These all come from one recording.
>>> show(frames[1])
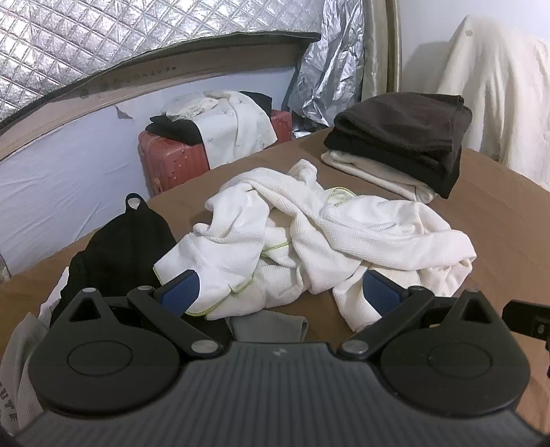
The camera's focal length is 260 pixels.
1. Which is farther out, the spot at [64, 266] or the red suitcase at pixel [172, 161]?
red suitcase at pixel [172, 161]
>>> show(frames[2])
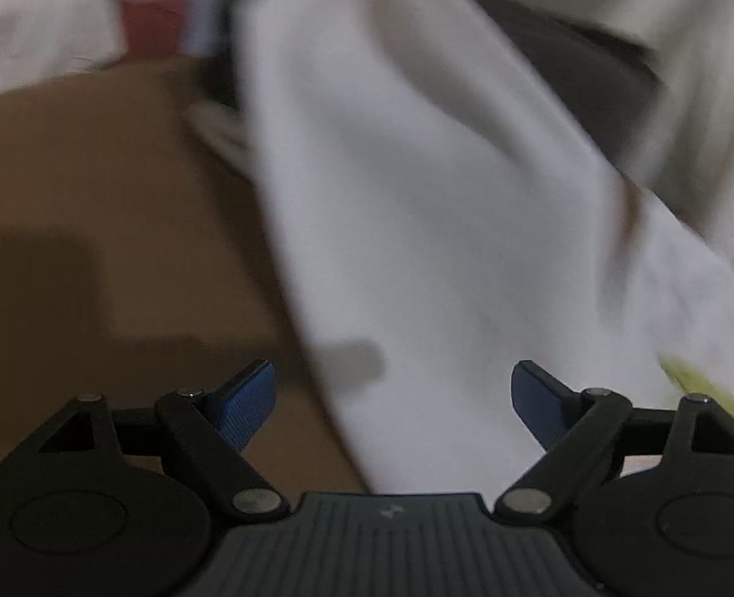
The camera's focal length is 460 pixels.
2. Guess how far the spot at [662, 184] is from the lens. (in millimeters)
694
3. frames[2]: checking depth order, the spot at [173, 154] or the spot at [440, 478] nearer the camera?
spot at [440, 478]
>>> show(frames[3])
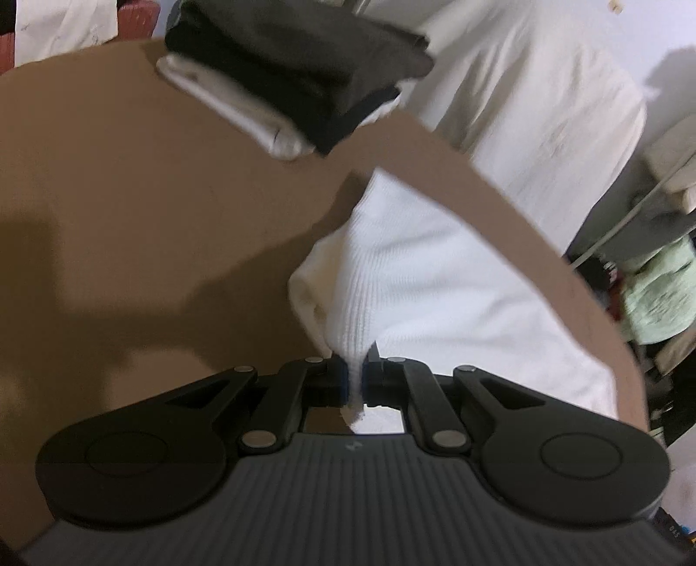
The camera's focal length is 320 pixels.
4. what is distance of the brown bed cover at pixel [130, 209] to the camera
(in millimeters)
196
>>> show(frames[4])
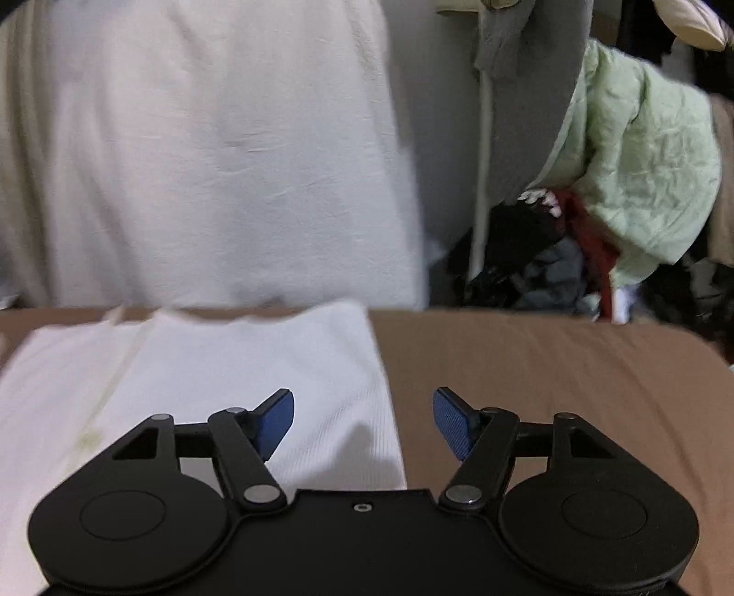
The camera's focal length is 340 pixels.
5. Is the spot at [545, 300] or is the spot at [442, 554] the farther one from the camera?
spot at [545, 300]
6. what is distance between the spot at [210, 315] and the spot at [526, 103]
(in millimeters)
565
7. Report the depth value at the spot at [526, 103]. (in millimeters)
420
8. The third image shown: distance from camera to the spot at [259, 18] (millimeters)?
252
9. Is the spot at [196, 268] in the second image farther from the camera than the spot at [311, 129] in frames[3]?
Nope.
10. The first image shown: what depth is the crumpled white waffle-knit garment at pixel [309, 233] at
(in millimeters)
348
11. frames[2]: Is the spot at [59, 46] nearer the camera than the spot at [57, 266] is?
Nope.
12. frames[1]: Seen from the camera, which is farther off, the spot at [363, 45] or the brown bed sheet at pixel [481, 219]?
spot at [363, 45]
